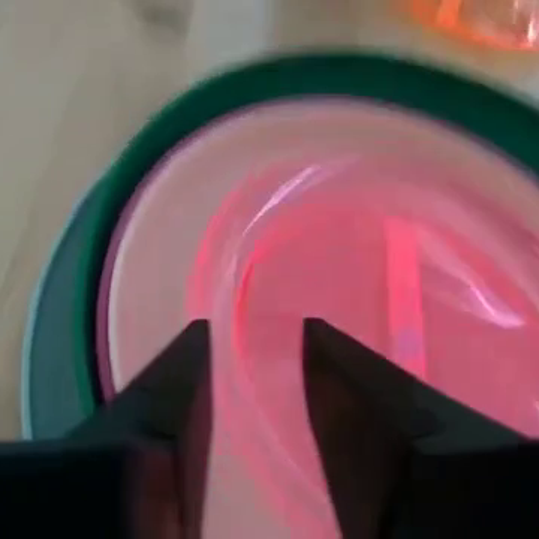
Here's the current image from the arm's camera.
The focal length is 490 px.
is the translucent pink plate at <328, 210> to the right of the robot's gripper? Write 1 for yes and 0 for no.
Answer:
1
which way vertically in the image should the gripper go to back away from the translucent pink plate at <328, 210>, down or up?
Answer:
down
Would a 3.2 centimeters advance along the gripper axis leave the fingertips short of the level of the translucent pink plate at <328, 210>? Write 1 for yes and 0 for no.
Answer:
1
